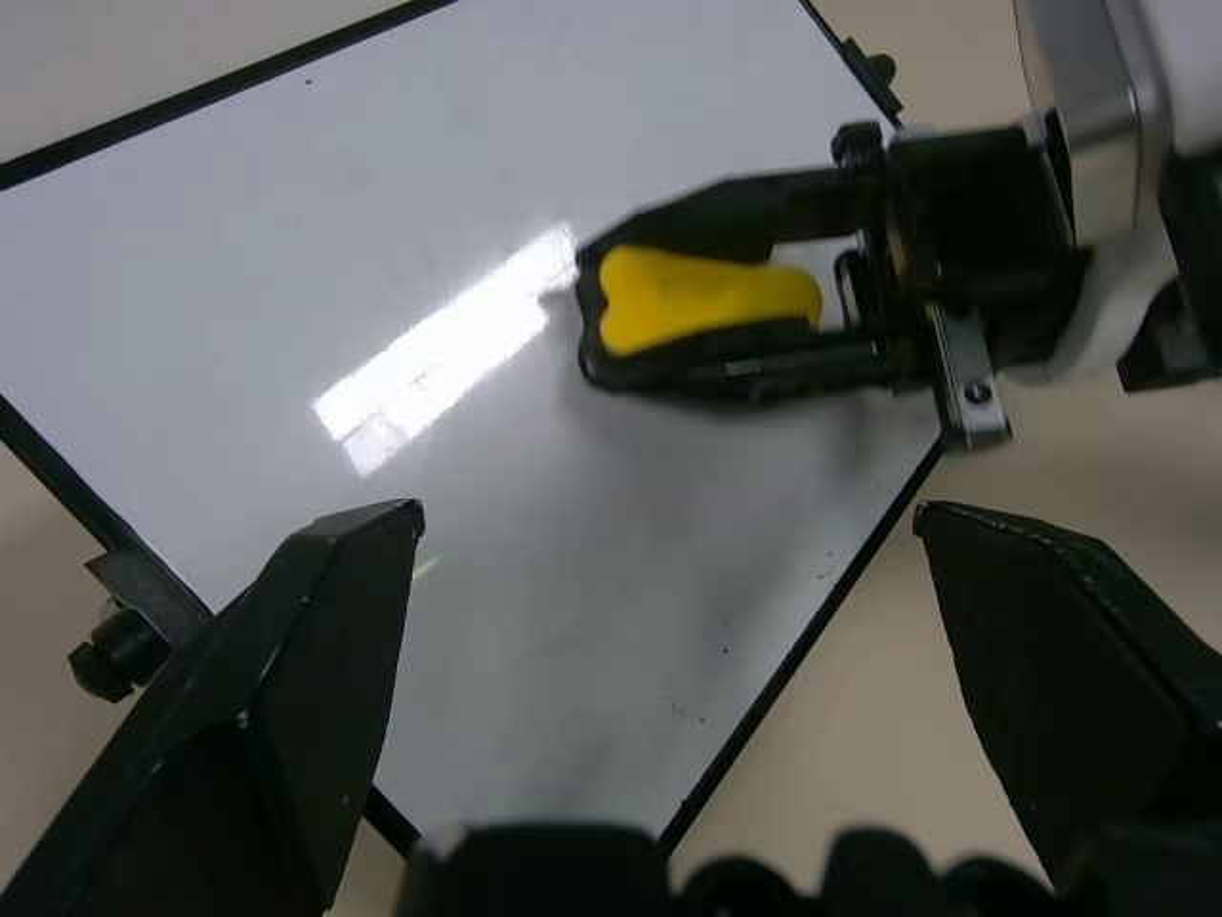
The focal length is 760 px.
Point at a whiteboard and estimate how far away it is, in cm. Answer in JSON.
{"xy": [291, 310], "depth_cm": 16.1}
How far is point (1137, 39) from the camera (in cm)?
11.0
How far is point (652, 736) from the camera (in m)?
0.174
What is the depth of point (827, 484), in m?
0.216
